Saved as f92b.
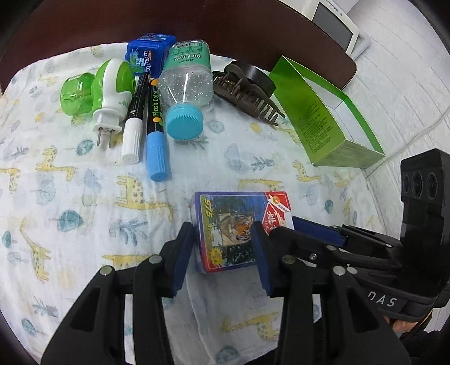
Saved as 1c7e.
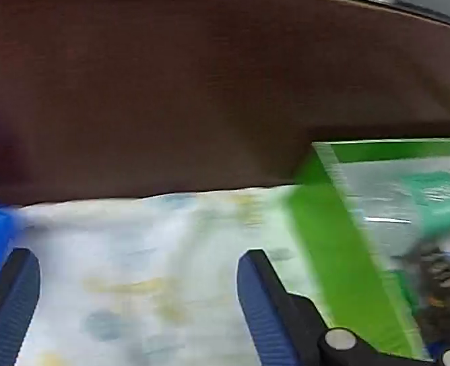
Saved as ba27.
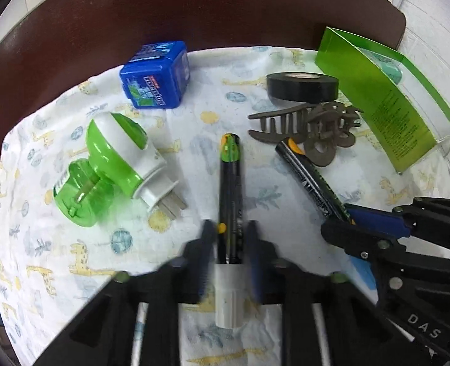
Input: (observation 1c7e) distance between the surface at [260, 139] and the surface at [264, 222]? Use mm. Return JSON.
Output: {"value_mm": 75}
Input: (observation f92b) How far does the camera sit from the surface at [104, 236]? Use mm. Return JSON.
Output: {"value_mm": 97}
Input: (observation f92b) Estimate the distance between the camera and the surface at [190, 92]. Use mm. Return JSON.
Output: {"value_mm": 128}
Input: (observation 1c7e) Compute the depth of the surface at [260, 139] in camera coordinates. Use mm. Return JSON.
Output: {"value_mm": 260}
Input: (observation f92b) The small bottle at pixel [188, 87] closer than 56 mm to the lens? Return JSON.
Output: {"value": false}
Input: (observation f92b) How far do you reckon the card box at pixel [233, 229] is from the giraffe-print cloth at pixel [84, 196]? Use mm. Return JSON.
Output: {"value_mm": 121}
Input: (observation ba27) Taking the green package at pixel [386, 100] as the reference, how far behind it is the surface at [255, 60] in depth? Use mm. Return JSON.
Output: {"value_mm": 67}
